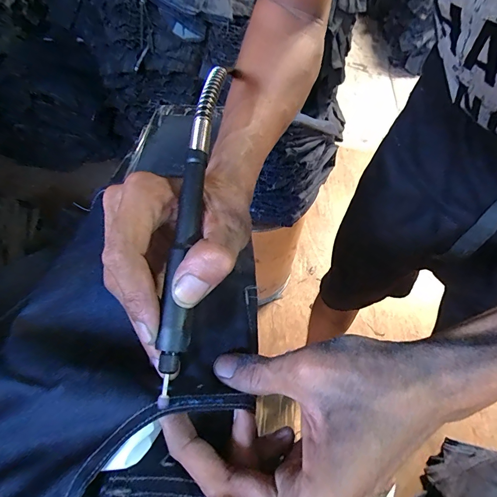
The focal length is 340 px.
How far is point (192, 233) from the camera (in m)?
0.207
